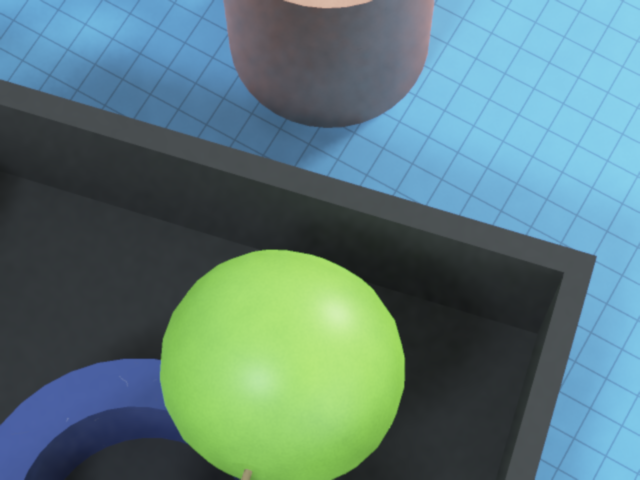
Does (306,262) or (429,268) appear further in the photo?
(429,268)

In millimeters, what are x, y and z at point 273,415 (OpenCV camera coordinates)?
(-13, 50, 461)

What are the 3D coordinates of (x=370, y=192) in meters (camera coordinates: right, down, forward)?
(0.017, -0.016, 0.528)

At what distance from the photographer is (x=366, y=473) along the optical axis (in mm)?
570

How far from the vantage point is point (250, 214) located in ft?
1.849

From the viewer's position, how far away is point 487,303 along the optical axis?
57.2 cm

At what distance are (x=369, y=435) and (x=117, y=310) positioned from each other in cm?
14.7

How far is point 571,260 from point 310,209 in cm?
8.8

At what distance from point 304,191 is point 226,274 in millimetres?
59

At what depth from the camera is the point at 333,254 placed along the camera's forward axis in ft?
1.889

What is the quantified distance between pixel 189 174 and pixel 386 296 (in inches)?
3.67

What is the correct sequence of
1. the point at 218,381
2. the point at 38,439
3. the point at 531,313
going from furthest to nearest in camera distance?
the point at 531,313 → the point at 38,439 → the point at 218,381

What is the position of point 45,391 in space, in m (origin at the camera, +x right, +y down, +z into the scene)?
(-0.090, 0.050, 0.532)

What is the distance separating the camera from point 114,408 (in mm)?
530

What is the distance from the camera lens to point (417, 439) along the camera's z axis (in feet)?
1.884

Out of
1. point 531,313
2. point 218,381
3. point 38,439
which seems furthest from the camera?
point 531,313

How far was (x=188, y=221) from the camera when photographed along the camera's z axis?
593 mm

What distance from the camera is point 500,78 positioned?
62.4cm

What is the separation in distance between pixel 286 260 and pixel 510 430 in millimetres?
132

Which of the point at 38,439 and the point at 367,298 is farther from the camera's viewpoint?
the point at 38,439

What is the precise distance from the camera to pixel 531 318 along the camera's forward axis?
0.572 meters

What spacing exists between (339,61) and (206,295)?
0.123 meters

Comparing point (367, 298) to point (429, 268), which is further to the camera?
point (429, 268)
